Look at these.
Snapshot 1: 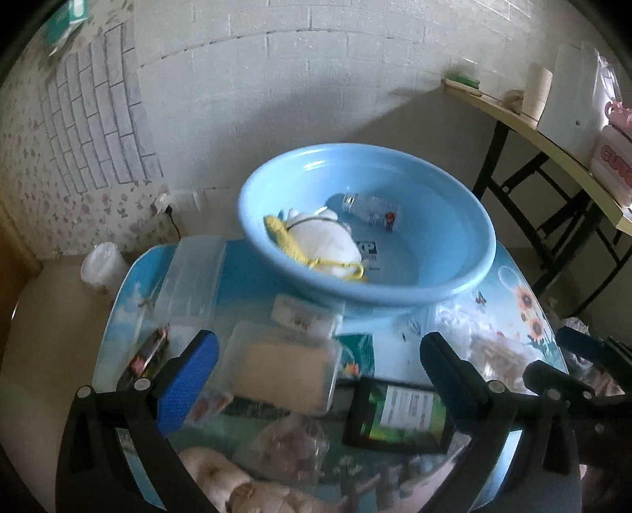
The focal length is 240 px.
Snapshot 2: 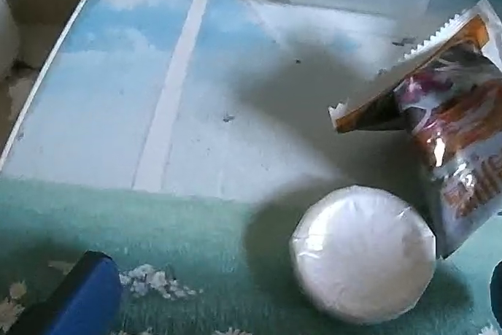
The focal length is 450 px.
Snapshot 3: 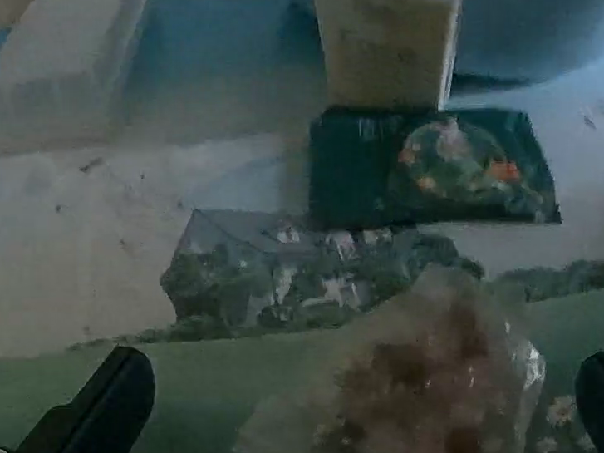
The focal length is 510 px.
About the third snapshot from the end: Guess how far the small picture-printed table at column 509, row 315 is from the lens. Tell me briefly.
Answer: 22.9 cm, roughly.
